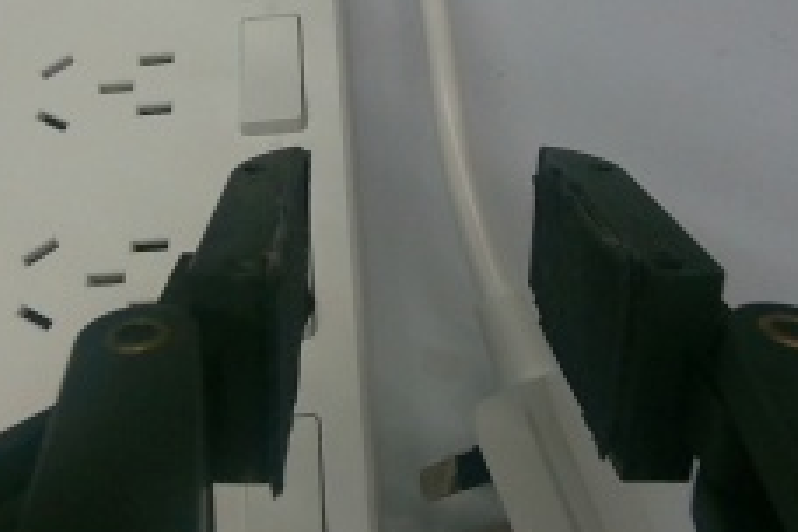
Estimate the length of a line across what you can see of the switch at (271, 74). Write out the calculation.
True size ≈ 1.3 cm
Edges: (243, 76), (303, 73)
Apparent size = √((303 − 243)² + (76 − 73)²) = 60 px
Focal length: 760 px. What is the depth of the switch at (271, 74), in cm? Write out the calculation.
Depth = focal length × true size / apparent size = 760 × 1.3 / 60 = 16.5 cm
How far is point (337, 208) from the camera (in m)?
0.16
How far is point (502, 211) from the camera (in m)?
0.18
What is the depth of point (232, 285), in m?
0.07
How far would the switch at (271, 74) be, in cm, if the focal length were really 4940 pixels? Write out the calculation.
Depth = focal length × true size / apparent size = 4940 × 1.3 / 60 = 107.0 cm
